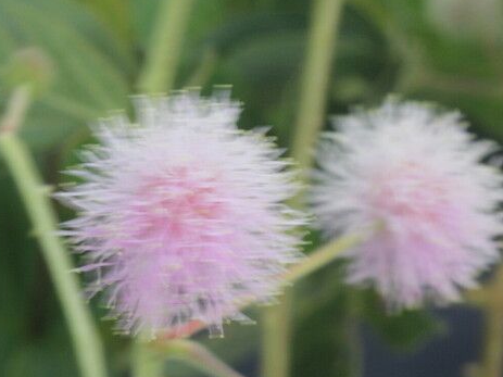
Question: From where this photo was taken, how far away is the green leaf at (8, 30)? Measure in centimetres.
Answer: Close to 17.6 centimetres.

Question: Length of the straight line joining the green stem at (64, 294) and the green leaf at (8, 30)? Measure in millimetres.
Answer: Around 51 millimetres, point to point.

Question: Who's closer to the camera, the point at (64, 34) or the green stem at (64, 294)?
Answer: It's the green stem at (64, 294).

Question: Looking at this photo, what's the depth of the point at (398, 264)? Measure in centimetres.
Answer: Around 14.0 centimetres.

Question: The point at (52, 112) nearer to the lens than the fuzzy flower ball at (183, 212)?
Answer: No

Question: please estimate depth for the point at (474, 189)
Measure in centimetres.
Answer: That's 13.8 centimetres.

